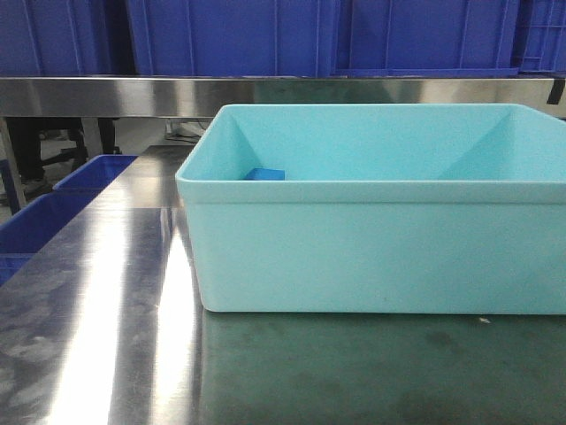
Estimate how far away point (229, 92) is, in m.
0.652
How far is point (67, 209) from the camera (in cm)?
116.1
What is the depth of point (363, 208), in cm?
26.3
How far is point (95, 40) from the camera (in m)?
0.694
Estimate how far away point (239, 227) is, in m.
0.271
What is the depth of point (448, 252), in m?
0.278
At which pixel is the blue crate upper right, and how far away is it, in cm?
(393, 39), 79.9 cm
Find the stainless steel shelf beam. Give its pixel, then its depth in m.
(118, 97), 0.663 m
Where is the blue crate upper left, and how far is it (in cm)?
(39, 38), 68.5 cm
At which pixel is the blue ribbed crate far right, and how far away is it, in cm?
(542, 47), 81.2 cm
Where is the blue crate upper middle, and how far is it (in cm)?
(166, 37), 70.3 cm
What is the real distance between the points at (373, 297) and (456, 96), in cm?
46.8
